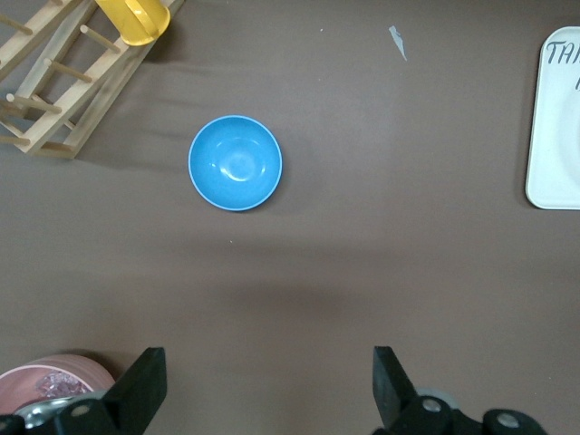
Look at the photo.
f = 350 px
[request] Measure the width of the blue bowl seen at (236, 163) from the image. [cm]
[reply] Approximately 13.6 centimeters.
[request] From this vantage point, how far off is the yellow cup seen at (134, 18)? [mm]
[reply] That's 439 millimeters.
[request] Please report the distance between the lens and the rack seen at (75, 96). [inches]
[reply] Estimated at 18.8 inches.
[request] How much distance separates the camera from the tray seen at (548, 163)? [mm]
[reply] 537 millimeters from the camera.
